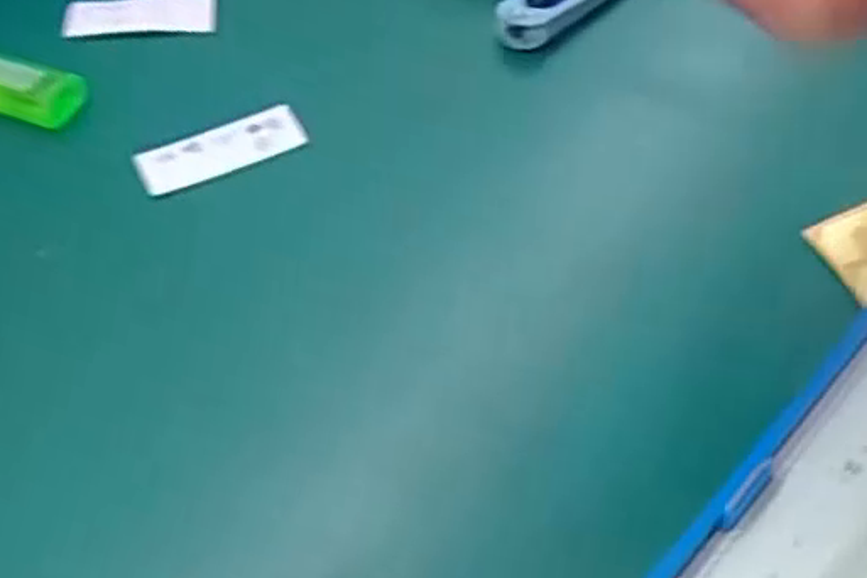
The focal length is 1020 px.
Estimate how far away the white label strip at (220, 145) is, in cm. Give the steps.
Edge pixels: (138, 179), (300, 123)
Actual span ≈ 5.0 cm
Apparent span = √((300 − 138)² + (179 − 123)²) = 171 px
Distance = focal length × actual span ÷ apparent span = 1020 × 5.0 ÷ 171 = 29.8 cm
